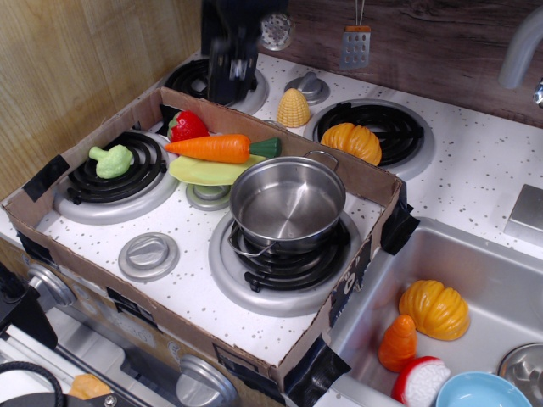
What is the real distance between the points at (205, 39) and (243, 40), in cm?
9.4
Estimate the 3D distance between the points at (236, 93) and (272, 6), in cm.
6.6
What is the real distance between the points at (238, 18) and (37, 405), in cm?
25.6
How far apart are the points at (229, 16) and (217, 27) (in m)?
0.032
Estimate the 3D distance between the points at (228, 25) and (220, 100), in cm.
6.3
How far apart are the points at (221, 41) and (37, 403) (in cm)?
24.4
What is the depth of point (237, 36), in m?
0.323
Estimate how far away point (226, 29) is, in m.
0.325
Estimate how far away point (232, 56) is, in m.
0.330
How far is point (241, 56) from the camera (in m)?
0.339
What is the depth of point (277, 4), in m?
0.344
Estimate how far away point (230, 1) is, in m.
0.336
